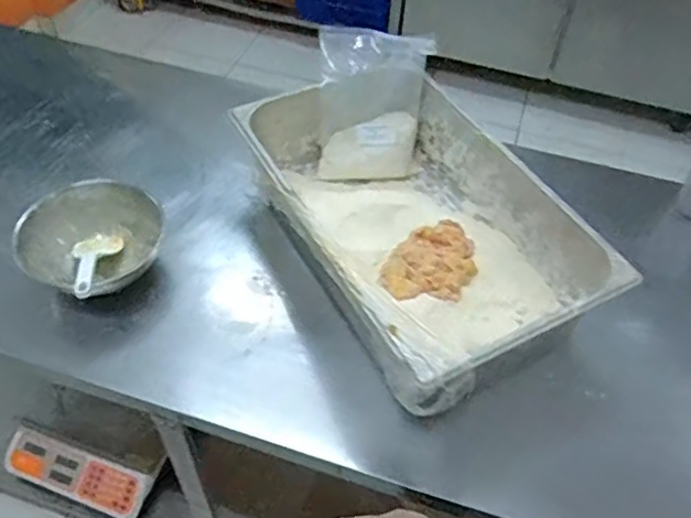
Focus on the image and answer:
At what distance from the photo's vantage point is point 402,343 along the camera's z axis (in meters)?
0.712

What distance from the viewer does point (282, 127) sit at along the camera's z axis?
1.042 meters

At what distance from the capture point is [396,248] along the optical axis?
96.4 centimetres

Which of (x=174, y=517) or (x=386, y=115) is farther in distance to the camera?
(x=174, y=517)

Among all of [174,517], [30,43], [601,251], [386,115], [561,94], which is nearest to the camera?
[601,251]

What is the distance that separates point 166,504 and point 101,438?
0.683ft

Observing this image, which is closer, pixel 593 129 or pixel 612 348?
pixel 612 348

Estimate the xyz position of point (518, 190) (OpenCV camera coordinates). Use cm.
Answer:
(25.2, -10.0, 93.9)

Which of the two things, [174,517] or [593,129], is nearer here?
[174,517]

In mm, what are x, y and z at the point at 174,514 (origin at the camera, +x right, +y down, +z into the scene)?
(-377, 563, 1431)

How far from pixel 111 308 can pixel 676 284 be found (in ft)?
2.729

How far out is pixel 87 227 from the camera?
3.134 ft

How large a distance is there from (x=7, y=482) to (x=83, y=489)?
0.960 ft

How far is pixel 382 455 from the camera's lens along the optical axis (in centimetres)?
78.1

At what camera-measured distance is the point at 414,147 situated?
110.5 cm

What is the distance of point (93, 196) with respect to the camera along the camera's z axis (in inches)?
37.34

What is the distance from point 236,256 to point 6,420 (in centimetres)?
91.5

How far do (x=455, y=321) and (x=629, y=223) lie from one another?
352 millimetres

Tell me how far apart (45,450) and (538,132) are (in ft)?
7.002

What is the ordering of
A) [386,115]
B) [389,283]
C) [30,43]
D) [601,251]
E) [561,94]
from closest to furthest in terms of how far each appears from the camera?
[601,251], [389,283], [386,115], [30,43], [561,94]

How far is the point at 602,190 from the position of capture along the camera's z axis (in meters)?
1.054

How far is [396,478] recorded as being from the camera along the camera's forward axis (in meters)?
0.763

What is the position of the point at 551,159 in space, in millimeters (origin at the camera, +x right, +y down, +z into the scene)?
(357, -173, 1116)
